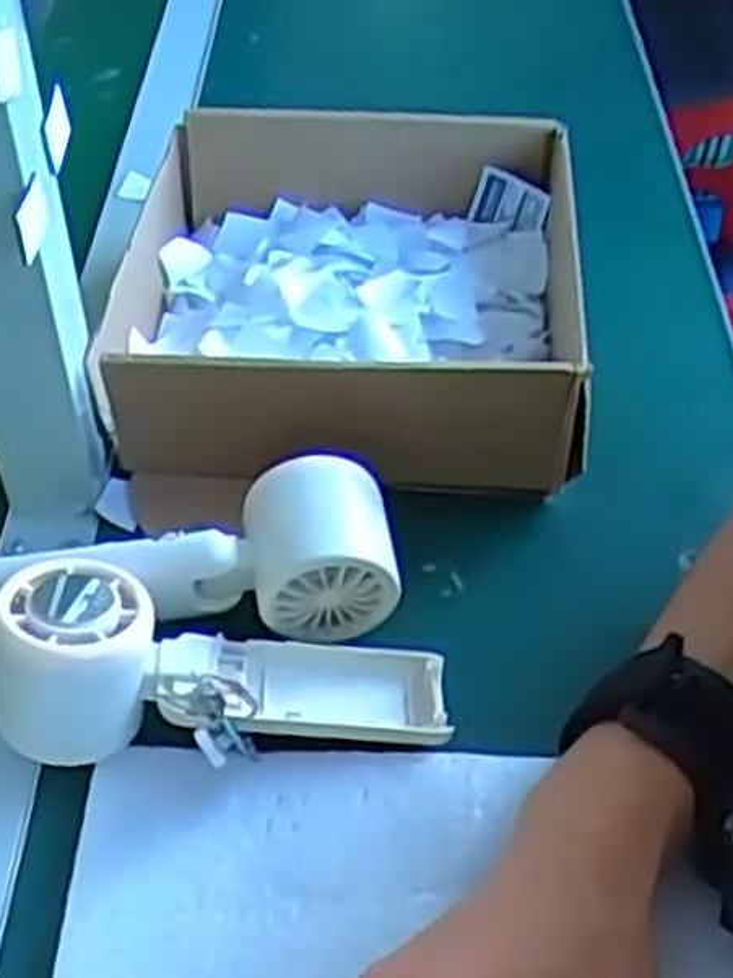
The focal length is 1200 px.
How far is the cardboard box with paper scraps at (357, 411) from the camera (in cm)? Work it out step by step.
Opposite edges: (86, 356), (589, 356)
Physical size: about 24.3 cm
Apparent size = 589 - 86 = 503 px
Depth = focal length * physical size / apparent size = 1200 * 24.3 / 503 = 58.0 cm
